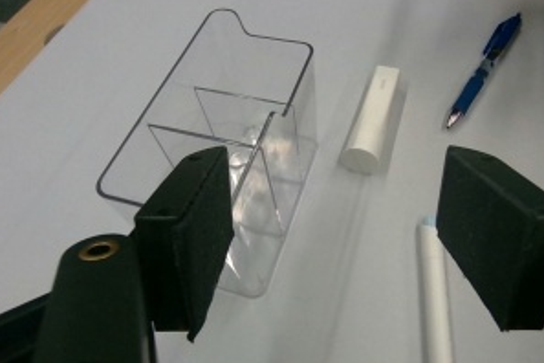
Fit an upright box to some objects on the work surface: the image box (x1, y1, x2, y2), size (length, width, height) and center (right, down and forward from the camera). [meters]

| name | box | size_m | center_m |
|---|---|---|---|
| white eraser | [339, 66, 399, 174] | [0.088, 0.026, 0.025] | [0.076, -0.045, 0.288] |
| clear plastic organizer | [97, 9, 317, 297] | [0.132, 0.069, 0.101] | [-0.019, -0.013, 0.239] |

